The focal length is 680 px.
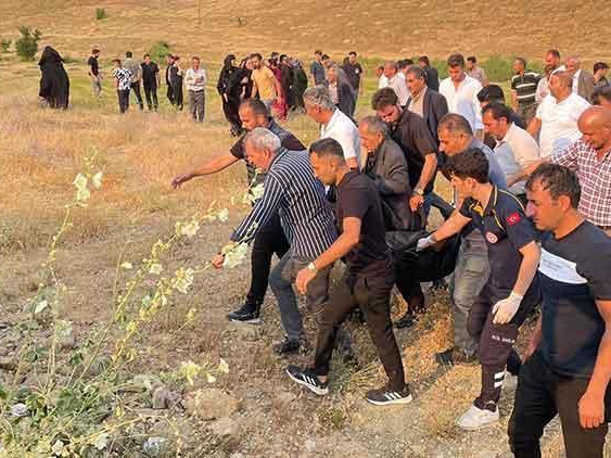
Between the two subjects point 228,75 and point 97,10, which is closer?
point 228,75

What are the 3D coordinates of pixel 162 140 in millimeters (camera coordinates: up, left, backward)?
(1599, 2587, -12323)

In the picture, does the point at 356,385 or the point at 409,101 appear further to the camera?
the point at 409,101

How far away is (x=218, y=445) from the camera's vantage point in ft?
12.8

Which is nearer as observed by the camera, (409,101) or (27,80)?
(409,101)

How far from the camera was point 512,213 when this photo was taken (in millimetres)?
3550

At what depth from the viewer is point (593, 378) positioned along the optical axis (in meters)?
2.59

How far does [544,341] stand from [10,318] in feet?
13.7

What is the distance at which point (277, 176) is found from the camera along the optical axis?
4.23 m

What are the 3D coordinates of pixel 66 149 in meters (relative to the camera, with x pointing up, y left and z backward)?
(1.32, 3.95, -11.32)

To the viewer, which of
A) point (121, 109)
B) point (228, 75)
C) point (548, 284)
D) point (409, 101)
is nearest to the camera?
point (548, 284)

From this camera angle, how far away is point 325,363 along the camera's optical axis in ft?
14.4

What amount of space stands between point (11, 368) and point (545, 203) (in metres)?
3.56

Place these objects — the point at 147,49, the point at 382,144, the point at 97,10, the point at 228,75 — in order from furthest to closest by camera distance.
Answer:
the point at 97,10 → the point at 147,49 → the point at 228,75 → the point at 382,144

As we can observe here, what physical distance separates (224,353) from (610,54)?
41275 millimetres

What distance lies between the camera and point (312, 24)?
2312 inches

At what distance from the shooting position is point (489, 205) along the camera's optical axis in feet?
12.0

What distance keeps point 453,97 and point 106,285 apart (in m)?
4.40

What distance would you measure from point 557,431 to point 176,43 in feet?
169

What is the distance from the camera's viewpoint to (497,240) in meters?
3.74

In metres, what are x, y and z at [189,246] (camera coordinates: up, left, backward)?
(-0.19, 1.24, -7.26)

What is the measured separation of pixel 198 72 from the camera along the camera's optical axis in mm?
14597

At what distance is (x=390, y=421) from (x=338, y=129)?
237 cm
